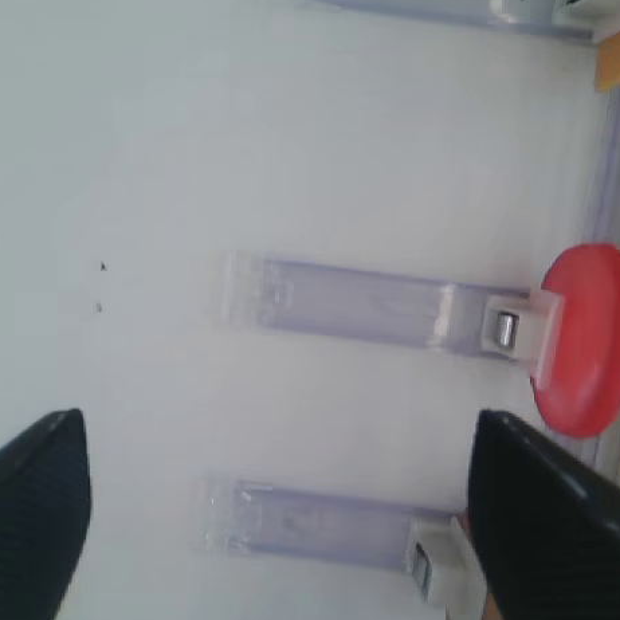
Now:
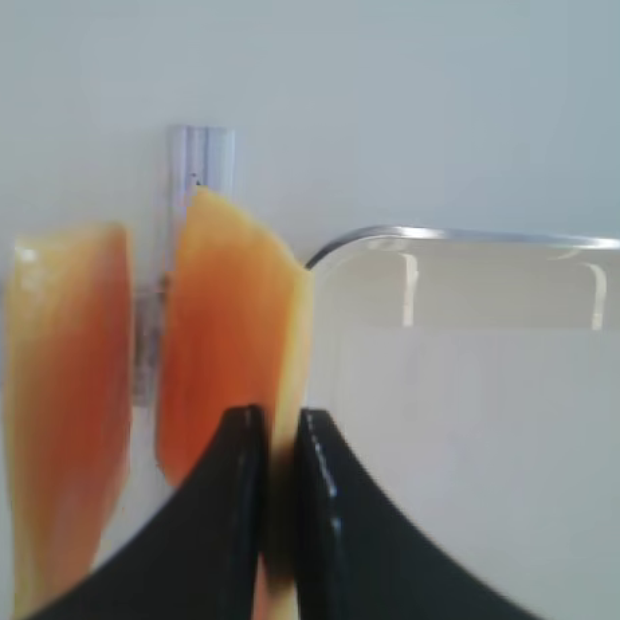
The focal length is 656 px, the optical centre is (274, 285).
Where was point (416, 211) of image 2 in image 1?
out of view
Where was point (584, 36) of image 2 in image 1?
out of view
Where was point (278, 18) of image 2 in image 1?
out of view
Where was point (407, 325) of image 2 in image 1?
out of view
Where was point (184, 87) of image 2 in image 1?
out of view
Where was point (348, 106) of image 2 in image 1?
out of view
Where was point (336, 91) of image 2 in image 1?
out of view
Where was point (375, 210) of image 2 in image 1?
out of view
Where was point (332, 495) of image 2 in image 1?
on the gripper
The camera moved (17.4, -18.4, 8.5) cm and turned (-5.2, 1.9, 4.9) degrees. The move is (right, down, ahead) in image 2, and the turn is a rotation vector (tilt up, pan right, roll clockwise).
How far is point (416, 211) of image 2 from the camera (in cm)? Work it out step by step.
Same point in image 1: out of view, so can't triangulate
Estimated depth ≈ 20.6 cm
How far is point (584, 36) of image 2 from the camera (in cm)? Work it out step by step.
Same point in image 1: out of view, so can't triangulate
Estimated depth ≈ 19.4 cm
